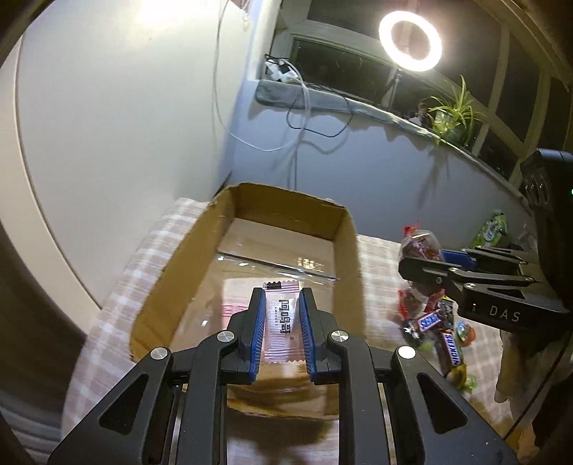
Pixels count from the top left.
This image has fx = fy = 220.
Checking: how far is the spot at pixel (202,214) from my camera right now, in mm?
Around 229 millimetres.

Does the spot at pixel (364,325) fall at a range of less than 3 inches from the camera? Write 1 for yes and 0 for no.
0

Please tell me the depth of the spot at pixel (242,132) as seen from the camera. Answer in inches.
25.1 inches from the camera.

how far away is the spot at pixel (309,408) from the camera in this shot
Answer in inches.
Close to 5.9 inches.

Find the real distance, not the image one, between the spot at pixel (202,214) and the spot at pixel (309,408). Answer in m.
They're about 0.222 metres apart.

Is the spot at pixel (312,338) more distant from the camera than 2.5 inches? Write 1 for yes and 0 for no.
1

